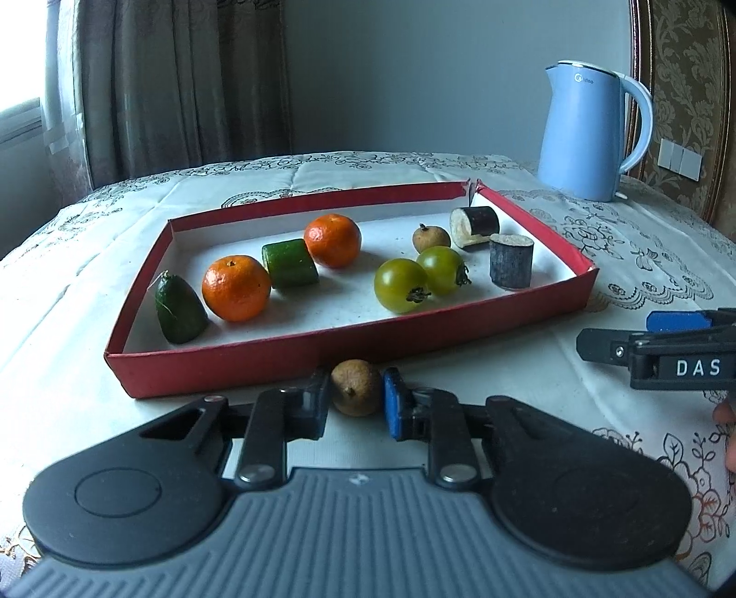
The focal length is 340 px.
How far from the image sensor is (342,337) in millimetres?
159

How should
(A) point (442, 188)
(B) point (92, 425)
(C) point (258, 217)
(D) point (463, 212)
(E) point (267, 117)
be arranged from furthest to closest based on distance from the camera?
(E) point (267, 117), (A) point (442, 188), (C) point (258, 217), (D) point (463, 212), (B) point (92, 425)

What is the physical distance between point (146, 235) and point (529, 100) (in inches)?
43.70

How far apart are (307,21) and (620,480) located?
1429 mm

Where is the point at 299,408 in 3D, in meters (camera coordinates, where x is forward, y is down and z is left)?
(0.100, 0.036, 0.018)

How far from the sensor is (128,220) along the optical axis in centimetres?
38.4

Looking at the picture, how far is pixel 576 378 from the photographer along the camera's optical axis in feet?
0.54

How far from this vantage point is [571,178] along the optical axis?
455mm

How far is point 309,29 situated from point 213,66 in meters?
0.46

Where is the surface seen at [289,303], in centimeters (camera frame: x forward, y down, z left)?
(22.4, 0.7, 4.6)

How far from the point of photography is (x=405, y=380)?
172 mm

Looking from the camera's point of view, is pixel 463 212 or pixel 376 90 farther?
pixel 376 90

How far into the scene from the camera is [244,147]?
43.97 inches

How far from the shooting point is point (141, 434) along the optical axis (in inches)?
2.69

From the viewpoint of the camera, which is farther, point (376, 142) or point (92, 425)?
point (376, 142)

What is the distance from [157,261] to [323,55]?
116.9cm

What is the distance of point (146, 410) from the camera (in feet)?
0.49

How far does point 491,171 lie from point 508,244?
0.37 m

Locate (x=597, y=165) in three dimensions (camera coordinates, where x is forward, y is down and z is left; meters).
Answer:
(0.425, -0.203, -0.382)

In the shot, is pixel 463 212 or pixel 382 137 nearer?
pixel 463 212

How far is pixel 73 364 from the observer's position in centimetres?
16.9

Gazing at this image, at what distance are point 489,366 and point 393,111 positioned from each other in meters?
1.13

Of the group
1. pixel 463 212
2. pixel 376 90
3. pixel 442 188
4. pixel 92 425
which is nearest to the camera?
pixel 92 425
